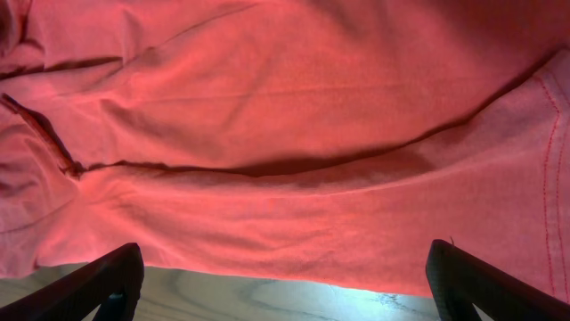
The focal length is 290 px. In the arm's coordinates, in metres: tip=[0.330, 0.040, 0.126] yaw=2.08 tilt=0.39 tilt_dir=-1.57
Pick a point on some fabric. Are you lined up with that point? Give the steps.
Fabric: at (278, 138)
Where the gripper would land: (343, 166)
Gap right in the picture ≈ -0.055 m
Gap up in the picture ≈ 0.016 m
Picture right, in the arm's axes = (cos(yaw), sin(yaw)) = (cos(2.08), sin(2.08)) = (-0.487, 0.873)
Picture up, in the arm's axes = (-sin(yaw), cos(yaw)) = (-0.873, -0.487)
Move = gap right * picture right + gap up * picture up = -0.055 * (-0.487, 0.873) + 0.016 * (-0.873, -0.487) = (0.013, -0.056) m
New position = tip + move = (0.330, 0.040) + (0.013, -0.056) = (0.343, -0.016) m
Length of the move = sqrt(0.013^2 + (-0.056)^2) = 0.057 m
Lined up (within 0.02 m)? 0.057 >= 0.02, so no
